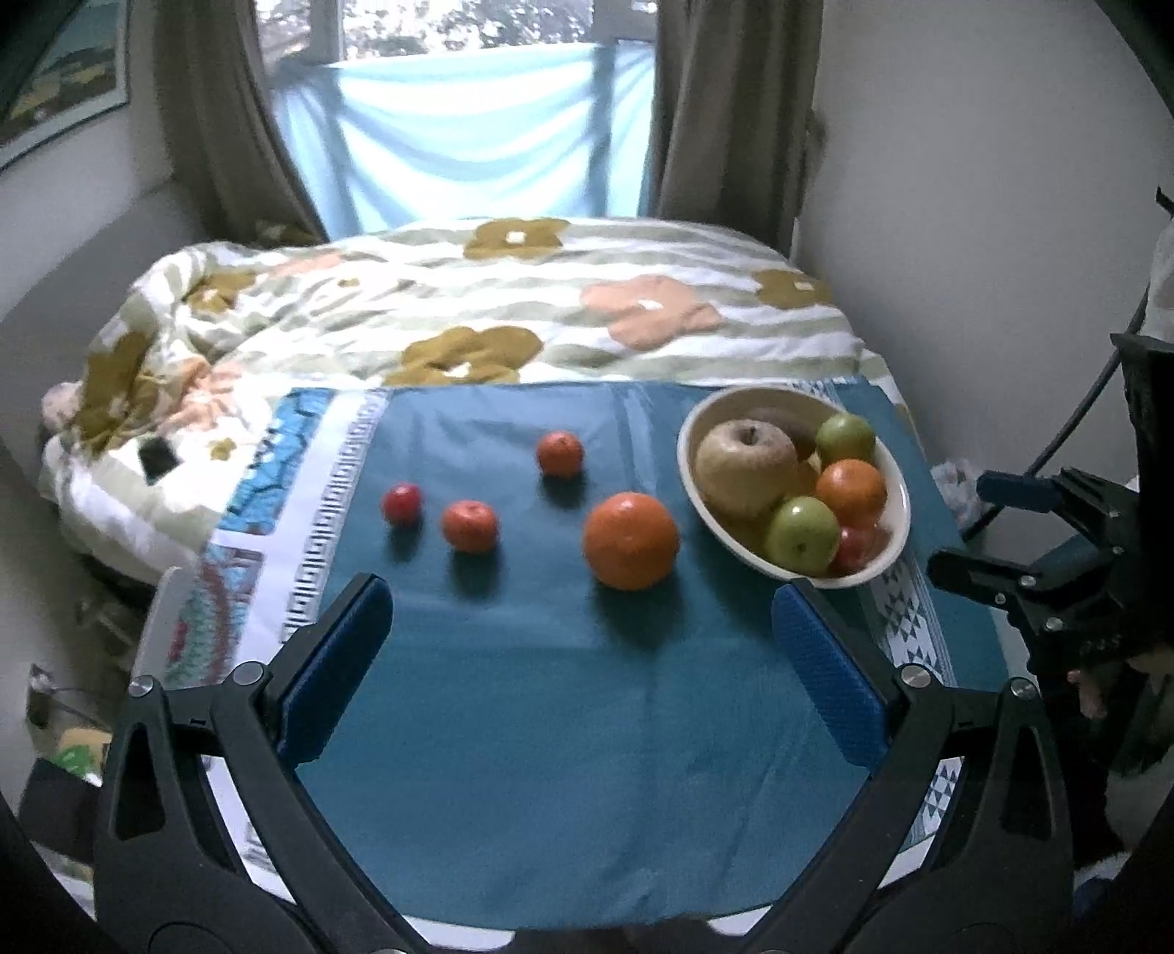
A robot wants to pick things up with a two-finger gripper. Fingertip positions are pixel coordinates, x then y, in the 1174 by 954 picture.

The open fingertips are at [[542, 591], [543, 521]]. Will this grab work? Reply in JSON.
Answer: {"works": false, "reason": "misses"}

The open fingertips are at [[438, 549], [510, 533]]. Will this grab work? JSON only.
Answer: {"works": true}

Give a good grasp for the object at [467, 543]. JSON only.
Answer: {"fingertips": [[432, 548], [513, 524]]}

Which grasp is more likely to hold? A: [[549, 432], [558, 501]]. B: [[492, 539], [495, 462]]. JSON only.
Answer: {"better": "A", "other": "misses"}

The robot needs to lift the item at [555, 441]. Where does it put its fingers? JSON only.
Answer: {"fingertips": [[526, 444], [600, 481]]}

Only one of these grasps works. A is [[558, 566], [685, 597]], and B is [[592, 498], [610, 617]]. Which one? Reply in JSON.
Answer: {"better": "B", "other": "slips"}

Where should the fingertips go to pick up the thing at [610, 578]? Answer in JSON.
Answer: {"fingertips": [[566, 538], [690, 564]]}

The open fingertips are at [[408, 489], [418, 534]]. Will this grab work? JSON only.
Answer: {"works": true}

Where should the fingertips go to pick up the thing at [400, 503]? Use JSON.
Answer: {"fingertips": [[371, 542], [439, 484]]}

